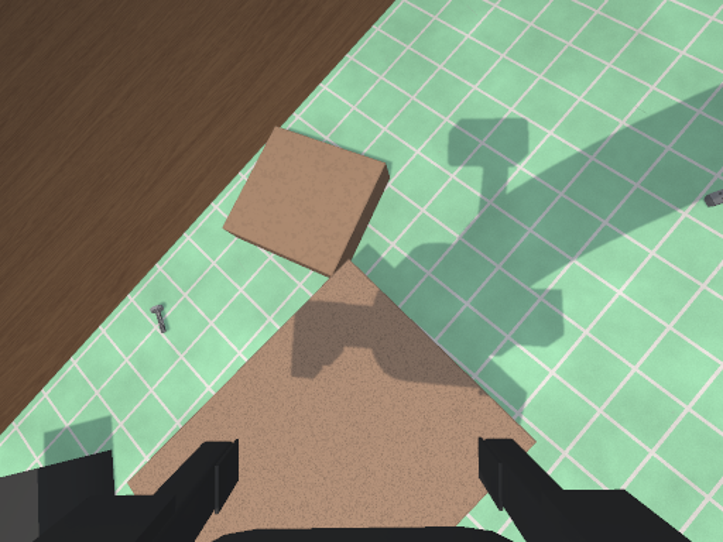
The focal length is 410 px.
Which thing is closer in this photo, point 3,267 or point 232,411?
point 232,411

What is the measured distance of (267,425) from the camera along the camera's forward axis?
235 mm

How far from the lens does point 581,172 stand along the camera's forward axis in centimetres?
28.3

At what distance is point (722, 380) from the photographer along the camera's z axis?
9.43 inches

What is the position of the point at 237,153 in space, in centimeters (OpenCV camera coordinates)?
(-36.9, -35.3, 121.1)

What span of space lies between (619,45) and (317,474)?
14.17 inches

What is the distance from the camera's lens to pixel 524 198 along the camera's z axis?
0.287 m

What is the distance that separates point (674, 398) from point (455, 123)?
0.232 meters

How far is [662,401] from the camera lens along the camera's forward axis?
24.3cm

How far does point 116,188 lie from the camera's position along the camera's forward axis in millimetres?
1270

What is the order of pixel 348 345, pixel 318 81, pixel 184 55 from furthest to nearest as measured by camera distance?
pixel 184 55 → pixel 318 81 → pixel 348 345

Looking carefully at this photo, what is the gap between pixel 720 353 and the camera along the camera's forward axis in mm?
243

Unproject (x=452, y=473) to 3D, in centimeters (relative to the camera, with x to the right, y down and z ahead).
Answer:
(4.7, 10.6, 21.1)

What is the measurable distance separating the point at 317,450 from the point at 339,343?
0.060 meters

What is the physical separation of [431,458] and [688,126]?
0.278 metres

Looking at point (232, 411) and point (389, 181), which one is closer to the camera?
point (232, 411)

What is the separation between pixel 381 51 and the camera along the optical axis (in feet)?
1.109
